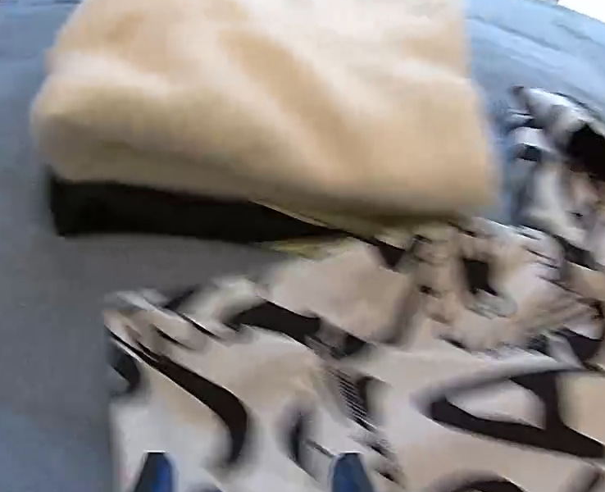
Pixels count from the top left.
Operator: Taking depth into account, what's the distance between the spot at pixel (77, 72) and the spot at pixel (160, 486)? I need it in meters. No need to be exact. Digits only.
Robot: 0.22
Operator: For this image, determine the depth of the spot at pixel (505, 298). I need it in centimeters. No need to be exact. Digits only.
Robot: 26
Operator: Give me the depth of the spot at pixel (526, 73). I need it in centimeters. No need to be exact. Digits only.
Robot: 51
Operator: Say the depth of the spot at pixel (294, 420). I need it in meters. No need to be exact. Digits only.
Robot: 0.19
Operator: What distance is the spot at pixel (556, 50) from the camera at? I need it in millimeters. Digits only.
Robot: 623
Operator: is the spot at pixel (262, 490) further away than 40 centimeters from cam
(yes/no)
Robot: no
